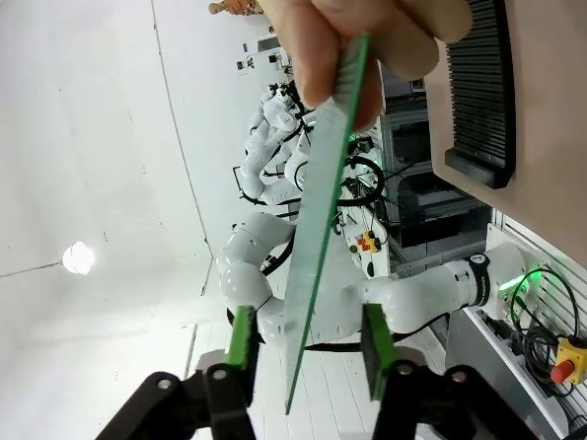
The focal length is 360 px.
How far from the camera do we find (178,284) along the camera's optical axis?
495.3 cm

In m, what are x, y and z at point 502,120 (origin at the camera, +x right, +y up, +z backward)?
(0.340, 0.163, -0.494)

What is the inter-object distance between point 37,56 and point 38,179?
1.88m

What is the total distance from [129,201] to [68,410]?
3169 millimetres

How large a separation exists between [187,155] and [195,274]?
1.77 m

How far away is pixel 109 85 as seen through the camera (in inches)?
168.69

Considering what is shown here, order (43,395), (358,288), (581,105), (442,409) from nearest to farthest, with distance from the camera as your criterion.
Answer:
(442,409) → (581,105) → (358,288) → (43,395)

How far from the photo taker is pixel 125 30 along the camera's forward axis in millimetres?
4034

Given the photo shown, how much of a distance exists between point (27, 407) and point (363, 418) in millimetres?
3551

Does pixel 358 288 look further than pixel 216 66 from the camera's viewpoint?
No

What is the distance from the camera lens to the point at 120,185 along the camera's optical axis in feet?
15.99

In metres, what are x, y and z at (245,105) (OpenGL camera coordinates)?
(-0.680, 1.615, -4.789)

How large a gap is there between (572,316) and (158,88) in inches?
198.46

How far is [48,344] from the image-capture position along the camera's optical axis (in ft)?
12.36

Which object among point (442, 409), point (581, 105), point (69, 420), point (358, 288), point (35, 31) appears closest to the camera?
point (442, 409)

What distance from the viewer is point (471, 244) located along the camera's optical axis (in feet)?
7.18

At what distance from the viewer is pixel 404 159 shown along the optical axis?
1775 millimetres

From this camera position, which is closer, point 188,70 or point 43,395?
point 43,395

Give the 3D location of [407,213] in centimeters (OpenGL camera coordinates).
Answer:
(64.2, 3.7, -192.5)

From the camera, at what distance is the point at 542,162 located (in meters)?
0.45

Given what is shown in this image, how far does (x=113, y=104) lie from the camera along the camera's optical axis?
440.6 centimetres

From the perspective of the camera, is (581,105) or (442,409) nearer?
(442,409)

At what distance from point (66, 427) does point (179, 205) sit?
3508mm
